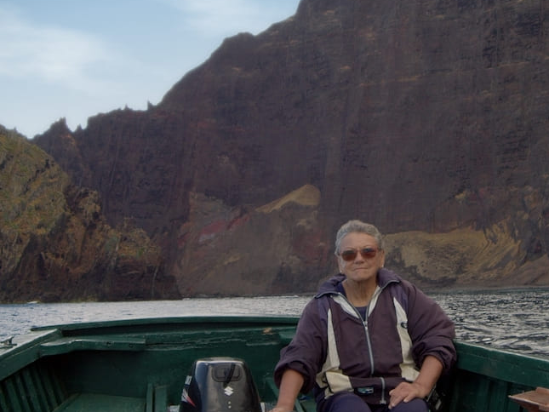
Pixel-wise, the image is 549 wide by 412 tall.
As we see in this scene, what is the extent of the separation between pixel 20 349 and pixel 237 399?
2028 mm

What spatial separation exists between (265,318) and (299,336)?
2.93 meters

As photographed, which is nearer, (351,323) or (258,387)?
(351,323)

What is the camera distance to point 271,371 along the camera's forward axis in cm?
632

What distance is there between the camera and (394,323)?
3.87 m

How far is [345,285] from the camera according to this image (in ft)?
13.3

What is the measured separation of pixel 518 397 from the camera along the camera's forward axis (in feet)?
11.1

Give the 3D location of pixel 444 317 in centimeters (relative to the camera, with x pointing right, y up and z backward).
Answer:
(87, -57, -392)

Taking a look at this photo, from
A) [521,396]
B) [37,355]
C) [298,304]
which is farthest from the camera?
[298,304]

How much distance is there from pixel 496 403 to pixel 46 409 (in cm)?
315

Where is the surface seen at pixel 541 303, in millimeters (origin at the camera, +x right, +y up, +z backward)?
(15740, -5745, -44587)

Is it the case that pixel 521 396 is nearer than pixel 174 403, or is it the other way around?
pixel 521 396

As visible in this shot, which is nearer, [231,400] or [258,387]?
[231,400]

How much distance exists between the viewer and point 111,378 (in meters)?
6.24

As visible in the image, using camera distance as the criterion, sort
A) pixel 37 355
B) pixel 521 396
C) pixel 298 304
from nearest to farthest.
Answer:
pixel 521 396 < pixel 37 355 < pixel 298 304

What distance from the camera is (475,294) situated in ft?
238

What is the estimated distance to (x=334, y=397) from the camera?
3715 millimetres

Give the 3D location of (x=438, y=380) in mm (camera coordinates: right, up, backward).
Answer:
(949, -1009, -4413)

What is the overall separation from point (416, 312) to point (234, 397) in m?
1.01

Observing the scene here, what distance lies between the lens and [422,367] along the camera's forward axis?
375 centimetres

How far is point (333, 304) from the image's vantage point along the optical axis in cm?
395

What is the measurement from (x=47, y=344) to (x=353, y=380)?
2872 mm

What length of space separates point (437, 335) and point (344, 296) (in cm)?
51
